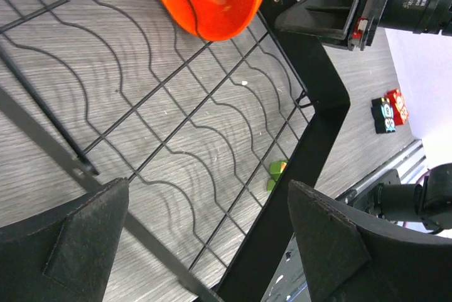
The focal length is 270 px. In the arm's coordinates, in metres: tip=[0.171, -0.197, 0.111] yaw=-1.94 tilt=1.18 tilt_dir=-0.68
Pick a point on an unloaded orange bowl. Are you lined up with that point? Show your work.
Unloaded orange bowl: pixel (215, 19)
Going straight down, the gripper lands at: (137, 194)
Error right in the image ≈ 0.056 m
Error up in the image ≈ 0.173 m
Image right, in the arm's axes = (cos(yaw), sin(yaw)) = (cos(-1.94), sin(-1.94)) = (-0.361, -0.933)
Image up, in the arm's axes = (-sin(yaw), cos(yaw)) = (0.933, -0.361)
Move = error right × image right + error up × image up = 0.056 × (-0.361, -0.933) + 0.173 × (0.933, -0.361) = (0.141, -0.115) m
Target = tip + move = (0.171, -0.197) + (0.141, -0.115) = (0.312, -0.312) m
Distance to move = √(0.141² + (-0.115)²) = 0.182 m
Lined up (within 0.02 m)? 0.182 ≥ 0.02, so no
